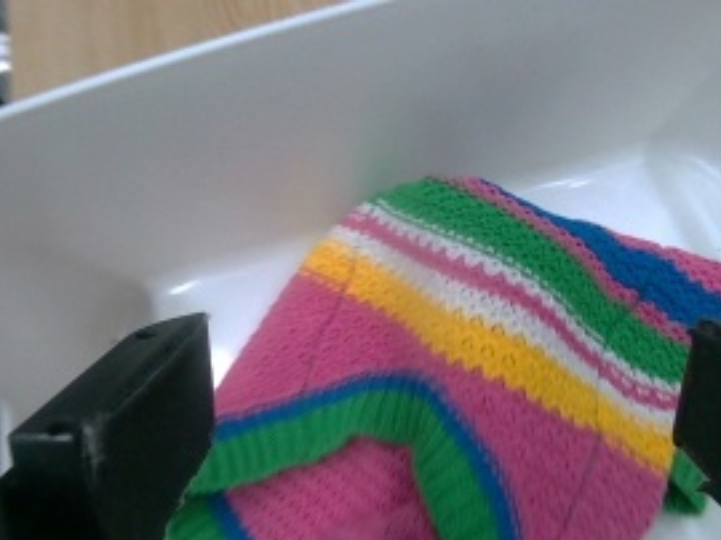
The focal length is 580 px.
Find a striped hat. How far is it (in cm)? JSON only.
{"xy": [463, 402], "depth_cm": 16.0}
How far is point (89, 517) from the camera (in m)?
0.06
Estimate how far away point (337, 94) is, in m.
0.18
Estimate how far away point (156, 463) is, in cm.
7.6
